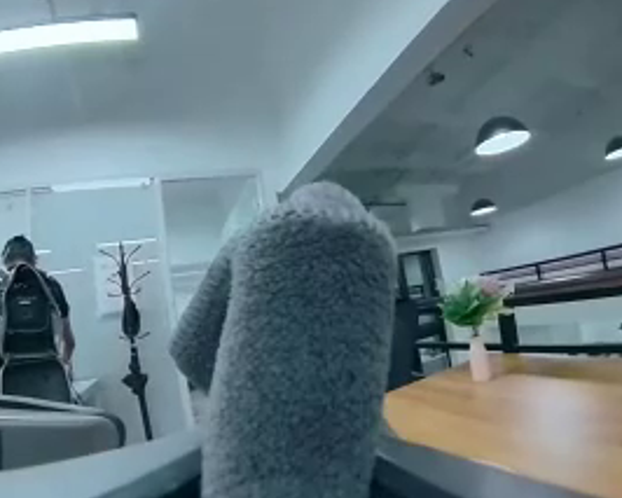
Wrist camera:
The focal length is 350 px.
Of point <80, 52> and point <312, 234>, the shallower in depth is point <312, 234>.
The image puts point <66, 251> at a depth of 2.6 meters.
Taking depth into account, the cloth near <295, 363> and point <309, 71> are 2.9 meters apart.
The range from the camera to point <548, 466> is 0.5 meters.
Point <309, 71> sits 2.6 meters from the camera.
Measured from the camera, point <443, 197> is 6.1 meters away.
Depth-wise, of point <260, 92> and the cloth near <295, 363>, the nearer is the cloth near <295, 363>.
